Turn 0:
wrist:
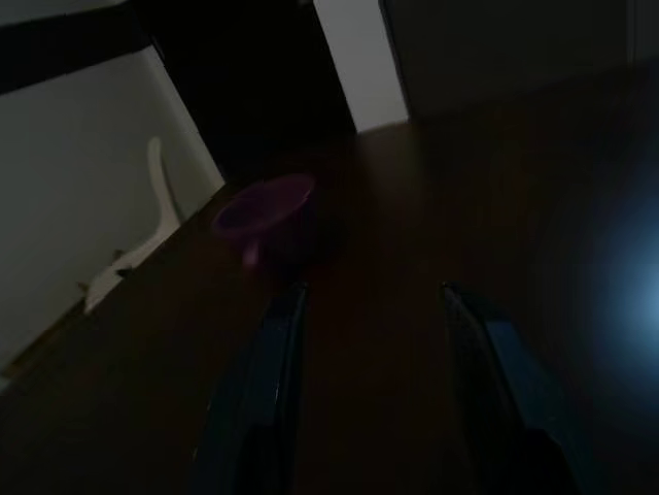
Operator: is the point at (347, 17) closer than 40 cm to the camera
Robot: No.
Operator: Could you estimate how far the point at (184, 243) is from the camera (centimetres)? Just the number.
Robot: 60.0
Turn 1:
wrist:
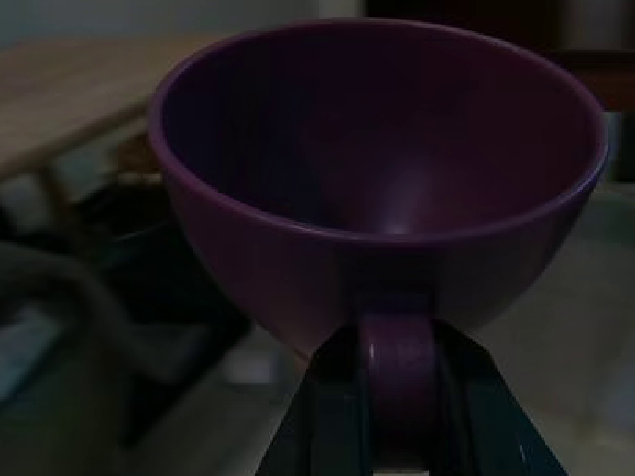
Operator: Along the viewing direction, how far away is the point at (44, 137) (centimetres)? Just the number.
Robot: 63.4
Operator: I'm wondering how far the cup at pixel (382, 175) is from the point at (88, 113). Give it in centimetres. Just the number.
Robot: 59.0
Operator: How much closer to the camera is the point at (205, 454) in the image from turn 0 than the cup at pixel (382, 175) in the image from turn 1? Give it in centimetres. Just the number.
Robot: 10.7
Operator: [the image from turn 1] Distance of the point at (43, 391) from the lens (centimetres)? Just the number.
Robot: 82.4
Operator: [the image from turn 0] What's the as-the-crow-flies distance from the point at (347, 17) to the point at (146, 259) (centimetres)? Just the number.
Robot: 72.4
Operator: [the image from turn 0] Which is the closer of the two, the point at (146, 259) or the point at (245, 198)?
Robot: point at (245, 198)
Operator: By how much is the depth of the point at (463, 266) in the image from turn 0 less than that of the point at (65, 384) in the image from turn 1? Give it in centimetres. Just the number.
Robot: 55.2
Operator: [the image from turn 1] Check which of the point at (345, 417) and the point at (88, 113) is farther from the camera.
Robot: point at (88, 113)
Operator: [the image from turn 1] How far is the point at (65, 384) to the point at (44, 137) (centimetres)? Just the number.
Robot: 38.4
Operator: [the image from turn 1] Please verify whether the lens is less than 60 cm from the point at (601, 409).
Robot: No.
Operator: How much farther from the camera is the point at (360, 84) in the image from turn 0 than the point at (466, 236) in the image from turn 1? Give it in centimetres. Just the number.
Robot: 94.9
